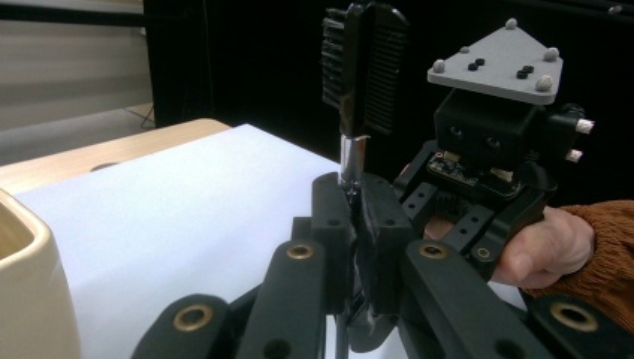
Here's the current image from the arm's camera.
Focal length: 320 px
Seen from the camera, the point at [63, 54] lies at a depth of 126.3 cm.
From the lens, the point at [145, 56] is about 157.0 cm away.
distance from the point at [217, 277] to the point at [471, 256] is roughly 22.2 cm
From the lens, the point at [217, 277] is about 29.1 cm away.
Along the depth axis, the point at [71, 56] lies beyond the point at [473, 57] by 111.8 cm.
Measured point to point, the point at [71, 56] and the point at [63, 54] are 2.8 cm apart.
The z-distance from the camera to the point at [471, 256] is 14.6 cm.
